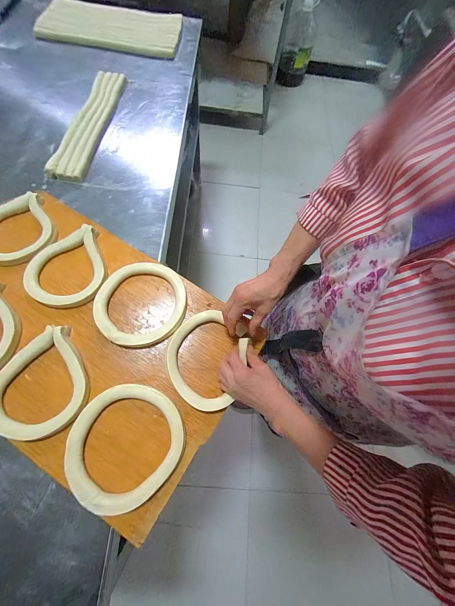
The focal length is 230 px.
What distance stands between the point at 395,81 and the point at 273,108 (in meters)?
0.964

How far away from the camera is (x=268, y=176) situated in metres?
1.881

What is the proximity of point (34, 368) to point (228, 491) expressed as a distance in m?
1.032

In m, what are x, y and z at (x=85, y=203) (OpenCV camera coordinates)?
(-0.342, -0.240, 0.560)

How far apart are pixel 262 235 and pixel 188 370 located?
4.485 feet

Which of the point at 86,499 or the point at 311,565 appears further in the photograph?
the point at 311,565

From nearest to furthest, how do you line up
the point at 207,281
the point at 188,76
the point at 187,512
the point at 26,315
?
the point at 26,315 < the point at 188,76 < the point at 187,512 < the point at 207,281

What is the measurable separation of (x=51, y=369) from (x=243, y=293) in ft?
1.225

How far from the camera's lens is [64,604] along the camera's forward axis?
323 millimetres

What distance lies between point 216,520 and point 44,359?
1091 millimetres

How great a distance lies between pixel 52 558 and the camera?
0.336 meters

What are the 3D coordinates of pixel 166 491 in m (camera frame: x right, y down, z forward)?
(-0.098, 0.304, 0.374)

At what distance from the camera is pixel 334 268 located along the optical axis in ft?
0.794

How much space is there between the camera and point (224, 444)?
121.4 cm

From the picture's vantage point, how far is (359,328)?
0.667 feet

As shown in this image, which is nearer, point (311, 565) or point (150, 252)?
point (150, 252)

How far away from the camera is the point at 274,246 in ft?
5.184

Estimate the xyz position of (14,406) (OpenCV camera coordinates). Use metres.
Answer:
(-0.357, 0.173, 0.390)

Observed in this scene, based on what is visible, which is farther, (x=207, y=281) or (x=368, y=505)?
(x=207, y=281)

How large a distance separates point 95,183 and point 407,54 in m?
2.017

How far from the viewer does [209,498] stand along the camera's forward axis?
1.033m

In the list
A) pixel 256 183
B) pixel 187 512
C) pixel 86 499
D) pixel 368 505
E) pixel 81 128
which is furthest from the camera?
pixel 256 183

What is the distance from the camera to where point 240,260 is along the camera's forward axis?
1.525 m
